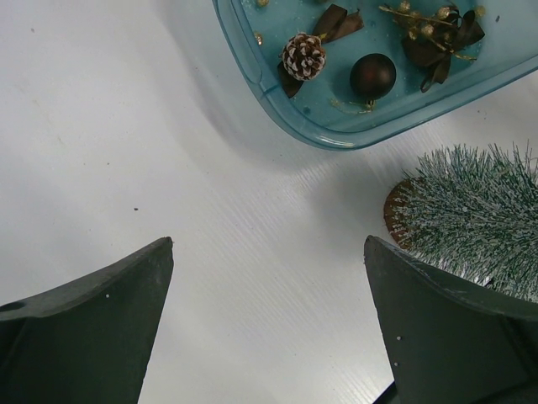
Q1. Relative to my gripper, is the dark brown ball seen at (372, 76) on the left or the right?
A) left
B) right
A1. B

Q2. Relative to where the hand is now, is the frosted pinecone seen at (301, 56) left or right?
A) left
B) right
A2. B

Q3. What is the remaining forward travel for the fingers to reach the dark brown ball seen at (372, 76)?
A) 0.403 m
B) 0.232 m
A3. B

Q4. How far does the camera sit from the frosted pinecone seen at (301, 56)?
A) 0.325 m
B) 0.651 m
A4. A

